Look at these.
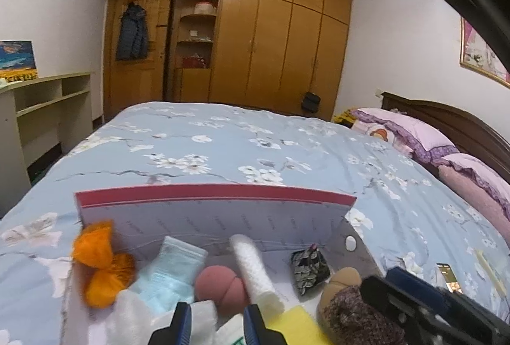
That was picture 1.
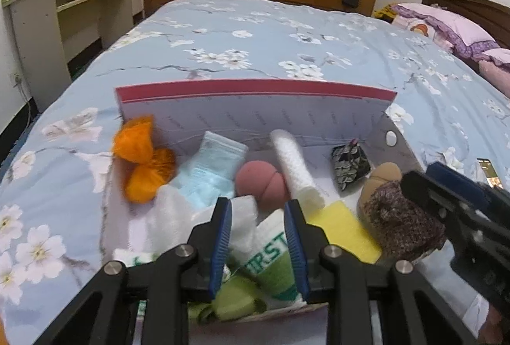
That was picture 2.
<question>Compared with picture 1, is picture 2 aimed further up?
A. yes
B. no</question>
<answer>B. no</answer>
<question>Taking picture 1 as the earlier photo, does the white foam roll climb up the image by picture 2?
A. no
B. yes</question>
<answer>B. yes</answer>
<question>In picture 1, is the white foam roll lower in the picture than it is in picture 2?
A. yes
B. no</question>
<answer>A. yes</answer>
